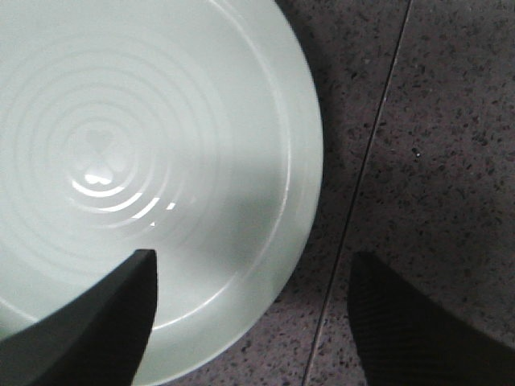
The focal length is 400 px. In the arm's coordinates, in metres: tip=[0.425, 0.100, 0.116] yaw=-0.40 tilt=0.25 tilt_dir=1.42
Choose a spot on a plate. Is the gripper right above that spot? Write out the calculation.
Plate: at (162, 130)
Going straight down, the gripper lands at: (261, 244)
Error right in the picture ≈ -0.042 m
Error up in the picture ≈ 0.044 m
Picture right, in the arm's axes = (cos(yaw), sin(yaw)) = (cos(-0.40), sin(-0.40)) = (0.921, -0.389)
Picture up, in the arm's axes = (-sin(yaw), cos(yaw)) = (0.389, 0.921)
Move = error right * picture right + error up * picture up = -0.042 * (0.921, -0.389) + 0.044 * (0.389, 0.921) = (-0.022, 0.057) m
New position = tip + move = (0.425, 0.100) + (-0.022, 0.057) = (0.403, 0.157) m
Length of the move = sqrt((-0.022)^2 + 0.057^2) = 0.061 m
Lined up (within 0.02 m)? 0.061 >= 0.02, so no
